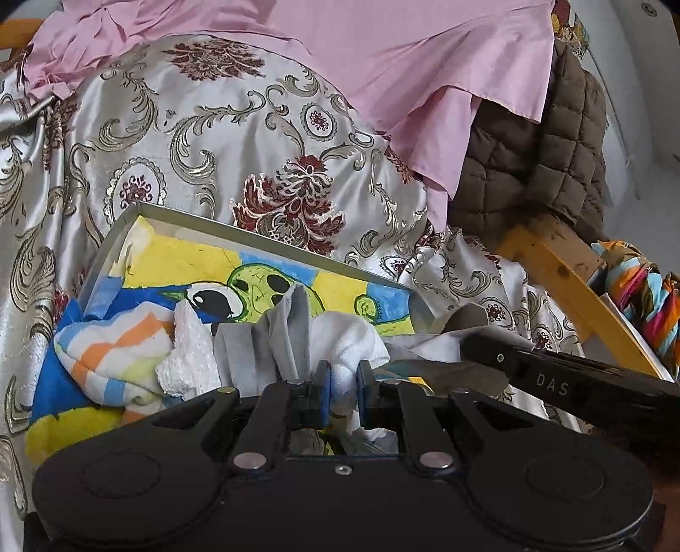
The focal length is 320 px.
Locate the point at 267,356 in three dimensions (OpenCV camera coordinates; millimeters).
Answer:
(-41, 33, 164)

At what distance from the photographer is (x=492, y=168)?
0.646 m

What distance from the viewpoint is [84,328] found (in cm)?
11.8

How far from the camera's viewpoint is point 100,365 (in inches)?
4.30

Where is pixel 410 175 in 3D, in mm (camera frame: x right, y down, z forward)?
(125, -222, 561)

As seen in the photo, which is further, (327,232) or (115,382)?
(327,232)

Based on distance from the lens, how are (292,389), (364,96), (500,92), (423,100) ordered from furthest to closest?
(364,96), (423,100), (500,92), (292,389)

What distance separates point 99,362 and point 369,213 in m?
0.399

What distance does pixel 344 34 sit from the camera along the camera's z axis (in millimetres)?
608

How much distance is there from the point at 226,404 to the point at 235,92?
395 millimetres

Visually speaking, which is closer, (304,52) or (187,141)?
(187,141)

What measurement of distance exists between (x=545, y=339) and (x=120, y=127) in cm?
63.2

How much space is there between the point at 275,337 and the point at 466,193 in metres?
0.626

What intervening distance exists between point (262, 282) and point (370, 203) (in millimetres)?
228

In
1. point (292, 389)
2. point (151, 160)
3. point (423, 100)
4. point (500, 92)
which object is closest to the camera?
point (292, 389)

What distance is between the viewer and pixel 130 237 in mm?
218

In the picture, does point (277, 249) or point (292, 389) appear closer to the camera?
point (292, 389)

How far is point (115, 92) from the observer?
238 mm

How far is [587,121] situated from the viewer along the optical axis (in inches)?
19.22

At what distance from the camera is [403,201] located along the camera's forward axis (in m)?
0.504

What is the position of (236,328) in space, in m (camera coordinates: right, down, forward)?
(-0.065, 0.021, 0.183)

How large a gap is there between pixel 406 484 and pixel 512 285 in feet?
1.818

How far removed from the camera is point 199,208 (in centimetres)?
29.0
